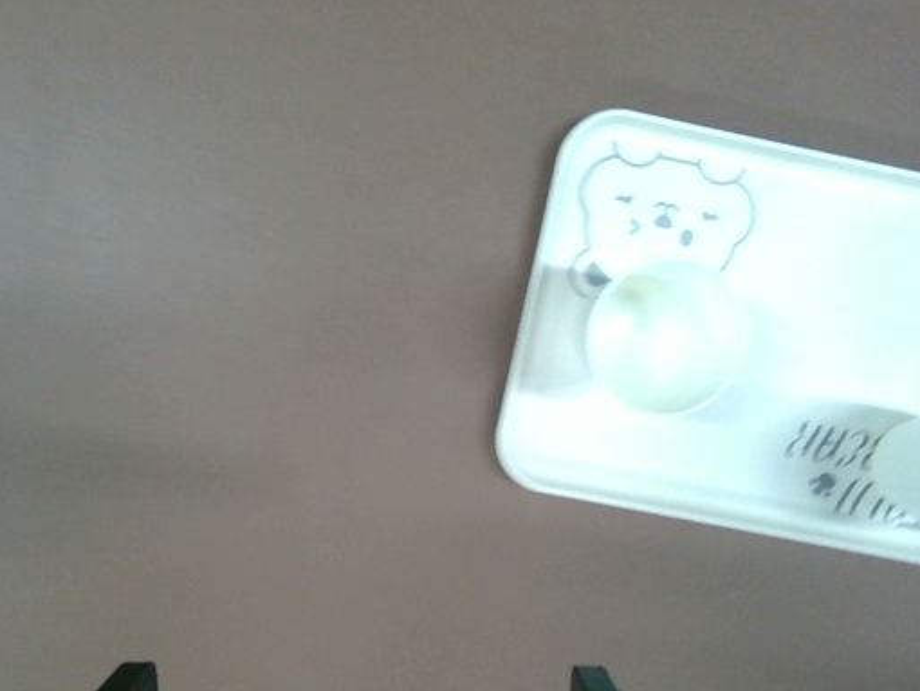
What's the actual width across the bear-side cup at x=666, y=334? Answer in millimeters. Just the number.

89

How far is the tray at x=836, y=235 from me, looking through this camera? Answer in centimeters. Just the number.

40.0

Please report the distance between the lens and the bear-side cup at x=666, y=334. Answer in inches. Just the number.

16.1

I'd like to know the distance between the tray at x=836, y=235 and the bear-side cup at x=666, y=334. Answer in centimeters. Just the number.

11.2

